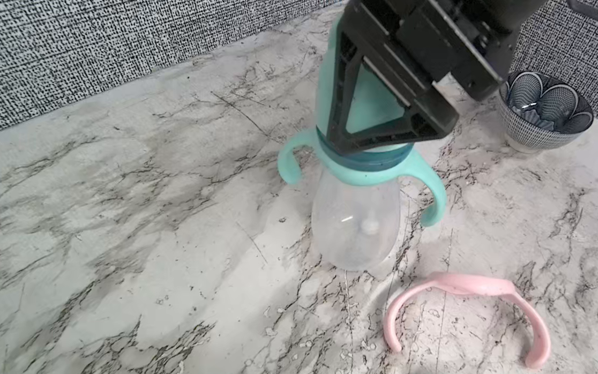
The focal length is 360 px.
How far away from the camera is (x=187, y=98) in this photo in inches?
18.09

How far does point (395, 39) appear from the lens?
155mm

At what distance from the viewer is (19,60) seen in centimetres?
43.6

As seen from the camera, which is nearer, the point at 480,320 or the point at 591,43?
the point at 480,320

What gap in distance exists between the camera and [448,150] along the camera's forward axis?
413mm

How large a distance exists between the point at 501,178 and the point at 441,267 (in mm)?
147

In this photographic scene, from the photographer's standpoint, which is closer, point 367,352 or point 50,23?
point 367,352

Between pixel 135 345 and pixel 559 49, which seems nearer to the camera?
pixel 135 345

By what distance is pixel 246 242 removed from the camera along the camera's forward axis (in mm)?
332

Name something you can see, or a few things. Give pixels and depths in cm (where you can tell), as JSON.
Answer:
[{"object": "patterned bowl", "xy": [545, 112], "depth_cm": 42.8}, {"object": "capped bottle", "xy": [356, 219]}, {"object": "pink handle", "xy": [471, 285], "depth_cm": 26.6}]

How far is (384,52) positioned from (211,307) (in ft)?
0.742

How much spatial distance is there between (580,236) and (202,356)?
37.9 centimetres

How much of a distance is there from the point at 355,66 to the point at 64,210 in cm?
30.3

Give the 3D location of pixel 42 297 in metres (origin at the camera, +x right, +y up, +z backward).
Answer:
(-0.191, -0.081, -0.302)

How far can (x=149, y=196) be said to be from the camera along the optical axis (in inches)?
14.38

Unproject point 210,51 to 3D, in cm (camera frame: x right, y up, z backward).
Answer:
(-11.9, 17.8, -55.6)

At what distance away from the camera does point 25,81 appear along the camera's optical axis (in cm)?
44.6

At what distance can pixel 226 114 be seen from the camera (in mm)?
443
